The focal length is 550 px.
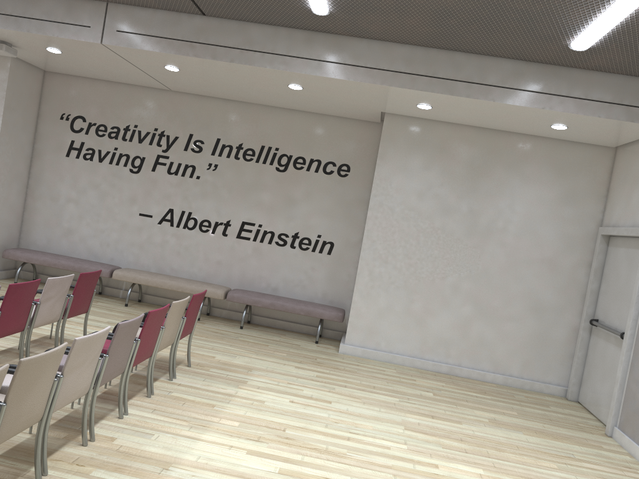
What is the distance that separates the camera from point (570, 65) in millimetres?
6093

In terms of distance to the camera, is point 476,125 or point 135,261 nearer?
point 476,125

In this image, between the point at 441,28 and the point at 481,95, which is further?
the point at 481,95

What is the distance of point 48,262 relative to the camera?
874 centimetres

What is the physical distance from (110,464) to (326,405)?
2442 mm

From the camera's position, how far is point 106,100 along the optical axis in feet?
30.1

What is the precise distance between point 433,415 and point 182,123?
6.01m

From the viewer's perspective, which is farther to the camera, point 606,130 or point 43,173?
point 43,173

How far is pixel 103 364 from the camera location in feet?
13.1

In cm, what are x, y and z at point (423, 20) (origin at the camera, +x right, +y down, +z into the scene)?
(104, -219, 552)

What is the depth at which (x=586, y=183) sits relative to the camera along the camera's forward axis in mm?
7628

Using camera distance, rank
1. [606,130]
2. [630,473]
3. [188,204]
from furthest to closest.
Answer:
[188,204] → [606,130] → [630,473]

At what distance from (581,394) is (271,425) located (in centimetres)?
472

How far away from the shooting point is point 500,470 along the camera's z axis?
4.78 meters

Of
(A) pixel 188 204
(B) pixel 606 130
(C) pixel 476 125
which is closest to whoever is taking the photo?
(B) pixel 606 130

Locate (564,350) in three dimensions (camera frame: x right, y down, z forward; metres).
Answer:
(3.42, 1.54, 7.72)

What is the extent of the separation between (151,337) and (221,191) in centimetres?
453

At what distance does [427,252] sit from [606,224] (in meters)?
2.41

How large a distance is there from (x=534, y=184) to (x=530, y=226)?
0.58m

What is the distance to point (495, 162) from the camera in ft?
25.4

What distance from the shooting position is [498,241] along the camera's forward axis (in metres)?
7.77

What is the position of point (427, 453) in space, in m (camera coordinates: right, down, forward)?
(0.95, 1.88, 4.87)

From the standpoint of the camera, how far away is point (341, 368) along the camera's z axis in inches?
282
